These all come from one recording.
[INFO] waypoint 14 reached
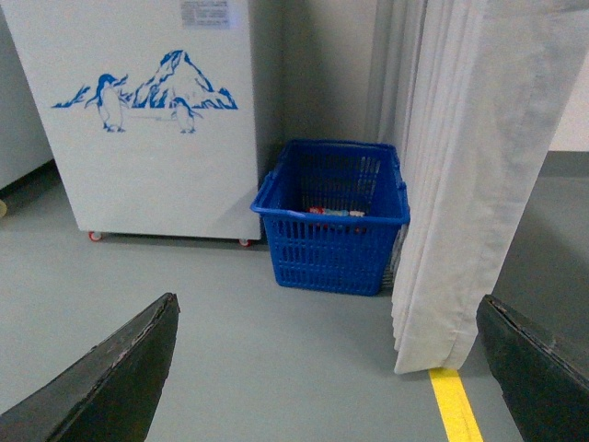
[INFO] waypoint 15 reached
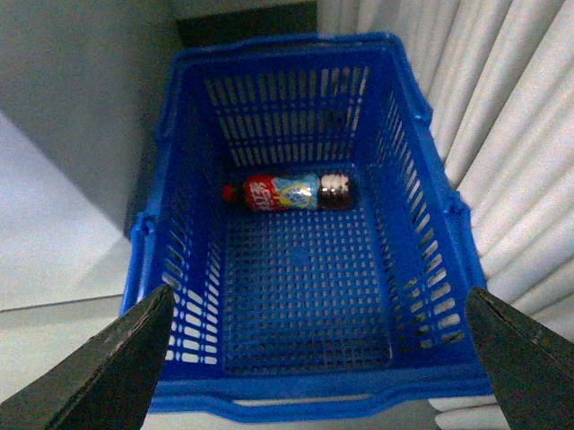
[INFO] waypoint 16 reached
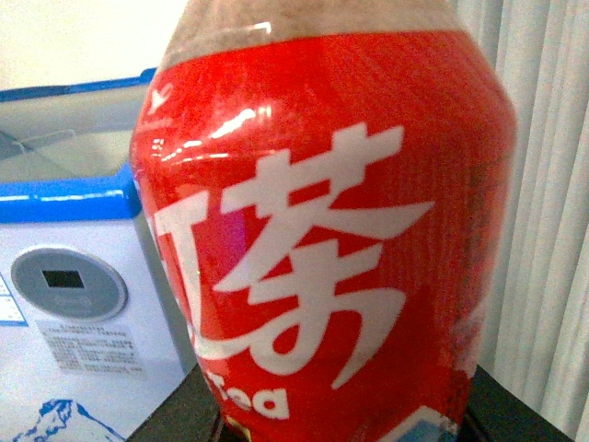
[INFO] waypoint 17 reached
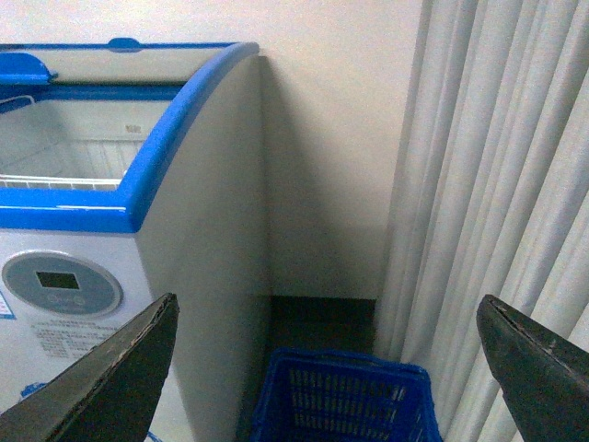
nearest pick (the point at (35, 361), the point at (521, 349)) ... The point at (521, 349)
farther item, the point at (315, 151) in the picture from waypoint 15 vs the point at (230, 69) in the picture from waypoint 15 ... The point at (315, 151) in the picture from waypoint 15
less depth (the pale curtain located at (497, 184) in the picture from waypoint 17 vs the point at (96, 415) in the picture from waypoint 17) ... The point at (96, 415) in the picture from waypoint 17
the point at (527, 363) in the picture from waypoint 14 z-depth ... 8.2 centimeters
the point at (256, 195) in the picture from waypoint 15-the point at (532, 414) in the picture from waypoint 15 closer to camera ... The point at (532, 414) in the picture from waypoint 15
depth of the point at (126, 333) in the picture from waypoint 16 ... 33.4 centimeters
